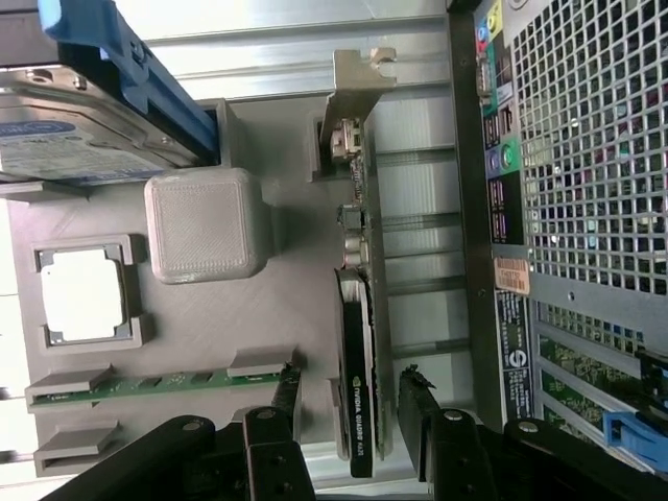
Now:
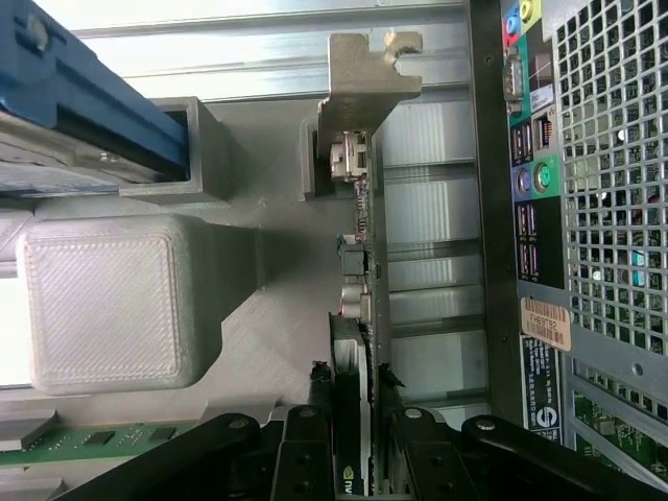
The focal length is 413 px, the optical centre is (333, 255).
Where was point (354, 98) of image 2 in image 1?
[352, 94]
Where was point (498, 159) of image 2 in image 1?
[473, 144]
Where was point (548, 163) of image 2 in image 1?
[510, 144]
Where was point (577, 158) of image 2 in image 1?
[530, 139]
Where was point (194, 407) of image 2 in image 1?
[224, 358]
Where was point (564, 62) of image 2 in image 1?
[519, 64]
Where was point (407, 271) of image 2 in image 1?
[400, 240]
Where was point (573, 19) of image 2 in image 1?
[524, 30]
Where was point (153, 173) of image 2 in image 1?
[193, 157]
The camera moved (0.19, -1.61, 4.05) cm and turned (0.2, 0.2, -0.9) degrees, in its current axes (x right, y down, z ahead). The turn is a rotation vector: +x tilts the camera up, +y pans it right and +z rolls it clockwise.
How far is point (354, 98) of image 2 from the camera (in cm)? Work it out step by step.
Same point in image 1: (352, 94)
Lens distortion: small
With the camera's turn undone = (352, 94) rotated by (-0.2, -0.2, 0.9) degrees = (353, 96)
Parallax in y = 96 - 98 = -2 px, too small to triangulate
Depth by eye ≈ 8.9 cm
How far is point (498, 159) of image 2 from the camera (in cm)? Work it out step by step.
Same point in image 1: (473, 144)
Lens distortion: small
With the camera's turn undone = (473, 144) rotated by (-0.2, -0.2, 0.9) degrees = (473, 148)
Parallax in x = 473 - 498 = -25 px
Pixels from centre = 473 - 333 = 140 px
Depth = (focal length * move right - pixels from centre * move ahead) / parallax = (413 * 0.19 - 140 * 4.05) / (-25) = (78.47 - 567) / (-25) = -488.53 / (-25) = 19.5 cm
